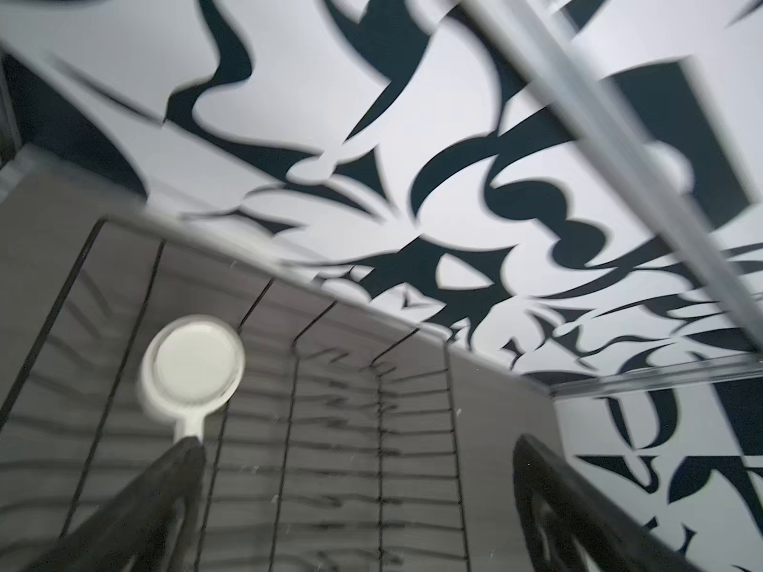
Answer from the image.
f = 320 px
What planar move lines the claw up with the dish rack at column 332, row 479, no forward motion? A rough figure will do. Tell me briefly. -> Roughly 3 centimeters left and 33 centimeters down.
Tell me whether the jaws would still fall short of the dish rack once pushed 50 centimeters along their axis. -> nope
